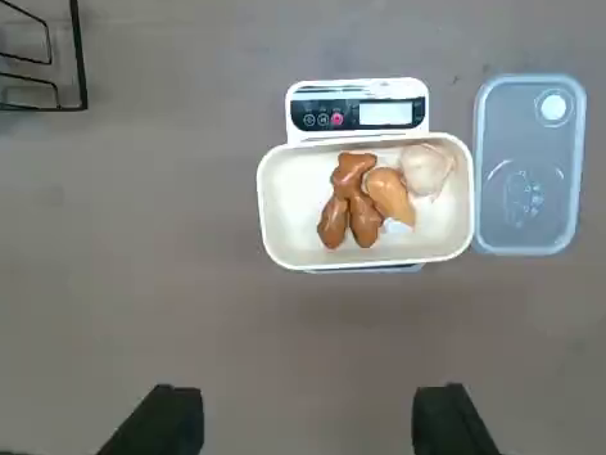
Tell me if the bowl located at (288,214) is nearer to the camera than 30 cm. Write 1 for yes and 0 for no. 0
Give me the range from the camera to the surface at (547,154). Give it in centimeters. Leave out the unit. 51.3
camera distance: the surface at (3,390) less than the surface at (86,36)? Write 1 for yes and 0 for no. 0
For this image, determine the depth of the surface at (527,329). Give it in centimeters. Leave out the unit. 55.3
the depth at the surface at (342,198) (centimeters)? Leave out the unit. 49.9
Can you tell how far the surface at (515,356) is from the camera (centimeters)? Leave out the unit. 56.1
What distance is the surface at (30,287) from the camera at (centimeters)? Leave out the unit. 61.6
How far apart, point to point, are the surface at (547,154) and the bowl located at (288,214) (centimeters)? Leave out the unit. 28.4
